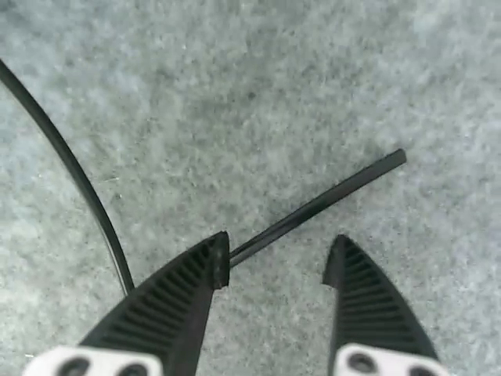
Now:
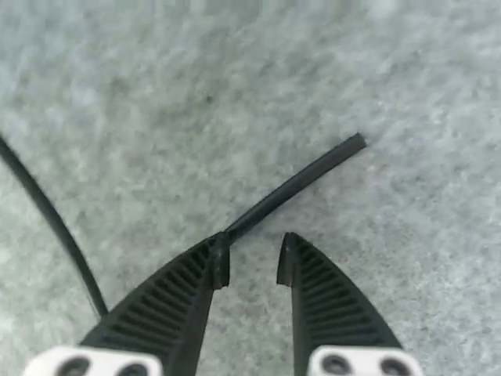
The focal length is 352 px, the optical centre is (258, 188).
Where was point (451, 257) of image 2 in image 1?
[468, 262]
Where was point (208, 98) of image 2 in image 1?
[250, 94]
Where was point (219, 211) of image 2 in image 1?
[251, 204]
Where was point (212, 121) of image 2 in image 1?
[252, 116]
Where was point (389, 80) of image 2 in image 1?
[426, 90]
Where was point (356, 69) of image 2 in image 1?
[396, 77]
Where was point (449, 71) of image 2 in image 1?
[484, 87]
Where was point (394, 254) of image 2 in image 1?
[413, 256]
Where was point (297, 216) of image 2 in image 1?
[324, 214]
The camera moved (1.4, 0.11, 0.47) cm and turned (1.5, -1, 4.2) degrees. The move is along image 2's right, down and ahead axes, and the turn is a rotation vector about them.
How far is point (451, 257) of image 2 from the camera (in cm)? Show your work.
In image 1: (468, 262)
Lens distortion: small
With the camera's turn undone = (468, 262) rotated by (-1.5, 1, -4.2) degrees = (483, 256)
Shift in x = 483 - 451 = 32 px
Pixels from centre = 483 - 258 = 225 px
Depth = (focal length * move right - pixels from centre * move ahead) / shift = (352 * 1.4 - 225 * 0.47) / 32 = (492.8 - 105.75) / 32 = 387.05 / 32 = 12.1 cm
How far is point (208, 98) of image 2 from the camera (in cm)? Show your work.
In image 1: (250, 94)
Lens distortion: small
With the camera's turn undone = (250, 94) rotated by (-1.5, 1, -4.2) degrees = (250, 104)
Shift in x = 250 - 208 = 42 px
Pixels from centre = 250 - 258 = -8 px
Depth = (focal length * move right - pixels from centre * move ahead) / shift = (352 * 1.4 - (-8) * 0.47) / 42 = (492.8 - (-3.76)) / 42 = 496.56 / 42 = 11.8 cm
